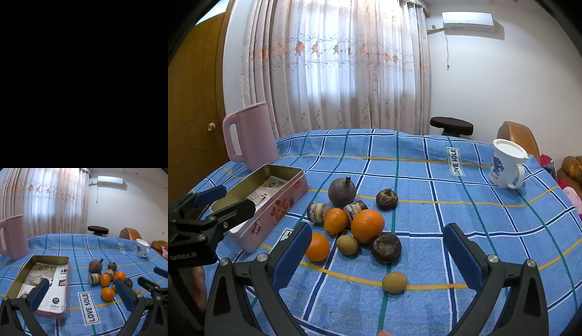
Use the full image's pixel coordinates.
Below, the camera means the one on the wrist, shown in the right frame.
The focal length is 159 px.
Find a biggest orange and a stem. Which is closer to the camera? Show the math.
Biggest orange: at (368, 225), depth ≈ 19.0 cm
Stem: at (347, 179), depth ≈ 25.5 cm
Compare the depths: 19.0 < 25.5
Closer: biggest orange
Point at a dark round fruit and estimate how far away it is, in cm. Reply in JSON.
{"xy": [386, 247], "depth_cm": 17.7}
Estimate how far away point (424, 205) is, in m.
0.27
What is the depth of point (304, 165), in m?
0.42
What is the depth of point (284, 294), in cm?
12.8
